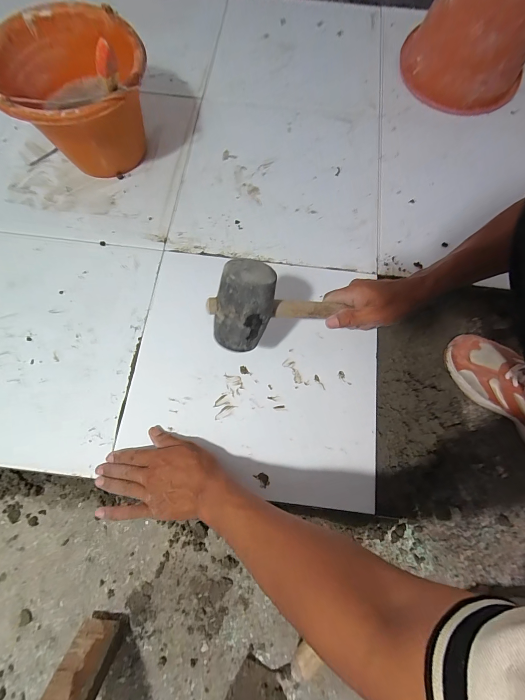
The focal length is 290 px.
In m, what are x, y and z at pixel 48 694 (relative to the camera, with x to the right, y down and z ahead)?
(-0.249, 0.401, 0.343)

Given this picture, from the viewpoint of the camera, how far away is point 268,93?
0.688 metres

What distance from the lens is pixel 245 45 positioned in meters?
0.733

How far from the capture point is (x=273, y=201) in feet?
1.949

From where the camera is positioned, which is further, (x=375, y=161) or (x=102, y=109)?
(x=375, y=161)

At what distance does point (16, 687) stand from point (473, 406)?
818mm

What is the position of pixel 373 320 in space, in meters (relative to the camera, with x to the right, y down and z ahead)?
(0.152, -0.041, 0.405)

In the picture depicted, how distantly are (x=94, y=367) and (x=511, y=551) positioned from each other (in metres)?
0.746

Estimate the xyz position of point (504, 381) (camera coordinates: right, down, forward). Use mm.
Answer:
(398, 52, 484)

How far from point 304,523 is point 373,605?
94 millimetres

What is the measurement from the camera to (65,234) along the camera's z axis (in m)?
0.570

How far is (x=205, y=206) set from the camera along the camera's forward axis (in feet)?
1.906

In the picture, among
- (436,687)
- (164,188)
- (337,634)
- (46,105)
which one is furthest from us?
(164,188)

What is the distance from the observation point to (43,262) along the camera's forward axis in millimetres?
548

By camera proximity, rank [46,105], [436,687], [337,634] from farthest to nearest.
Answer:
1. [46,105]
2. [337,634]
3. [436,687]

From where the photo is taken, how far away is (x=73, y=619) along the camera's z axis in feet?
1.406

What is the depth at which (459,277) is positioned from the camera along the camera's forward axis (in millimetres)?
402

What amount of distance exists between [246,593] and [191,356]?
37.8 centimetres

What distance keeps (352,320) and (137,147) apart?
531 mm

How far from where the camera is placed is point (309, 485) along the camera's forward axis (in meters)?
0.443

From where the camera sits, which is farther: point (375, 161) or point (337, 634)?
point (375, 161)

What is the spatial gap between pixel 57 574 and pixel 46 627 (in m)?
0.065

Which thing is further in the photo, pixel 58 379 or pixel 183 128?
pixel 183 128
